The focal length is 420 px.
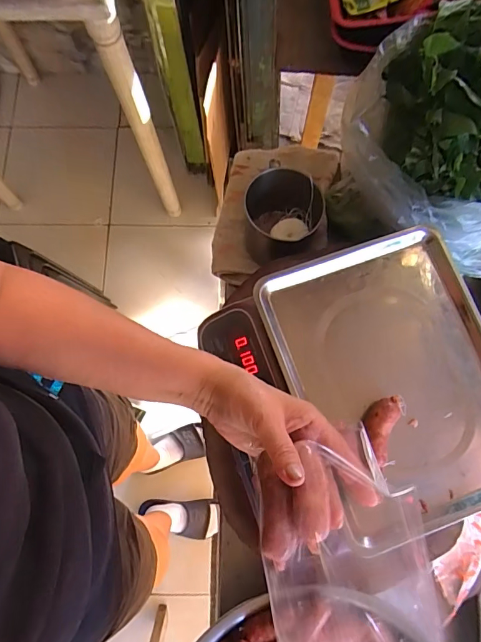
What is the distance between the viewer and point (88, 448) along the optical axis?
407mm

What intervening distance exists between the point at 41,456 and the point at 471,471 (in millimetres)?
423

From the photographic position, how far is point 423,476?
424 millimetres

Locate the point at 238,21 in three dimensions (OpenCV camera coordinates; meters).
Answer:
(0.002, -0.666, 1.038)

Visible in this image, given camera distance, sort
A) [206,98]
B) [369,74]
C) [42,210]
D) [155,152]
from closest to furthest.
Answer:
[369,74] → [206,98] → [155,152] → [42,210]

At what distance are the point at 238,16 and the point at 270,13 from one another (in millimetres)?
75

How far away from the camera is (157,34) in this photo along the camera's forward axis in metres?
1.111

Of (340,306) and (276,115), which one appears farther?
(276,115)

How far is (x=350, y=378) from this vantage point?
0.459 m

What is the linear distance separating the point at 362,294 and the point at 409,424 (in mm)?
157

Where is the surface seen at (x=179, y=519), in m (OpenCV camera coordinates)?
(-0.167, 0.562, 1.117)

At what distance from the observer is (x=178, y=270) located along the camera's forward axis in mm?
1572

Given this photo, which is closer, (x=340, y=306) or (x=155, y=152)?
(x=340, y=306)

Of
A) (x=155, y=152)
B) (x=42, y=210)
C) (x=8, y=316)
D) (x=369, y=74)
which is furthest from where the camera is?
(x=42, y=210)

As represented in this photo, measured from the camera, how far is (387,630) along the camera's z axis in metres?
0.439

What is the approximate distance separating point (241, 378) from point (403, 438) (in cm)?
22.0

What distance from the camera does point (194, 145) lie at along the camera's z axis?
144.1 centimetres

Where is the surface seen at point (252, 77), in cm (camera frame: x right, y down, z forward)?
(3.9, -61.8, 116.7)

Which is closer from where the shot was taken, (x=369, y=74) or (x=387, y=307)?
(x=387, y=307)

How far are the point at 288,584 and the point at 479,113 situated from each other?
56.8cm

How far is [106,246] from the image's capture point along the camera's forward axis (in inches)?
60.64

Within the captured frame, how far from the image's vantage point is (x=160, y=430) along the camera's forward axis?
1260 millimetres

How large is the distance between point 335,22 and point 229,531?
0.735m
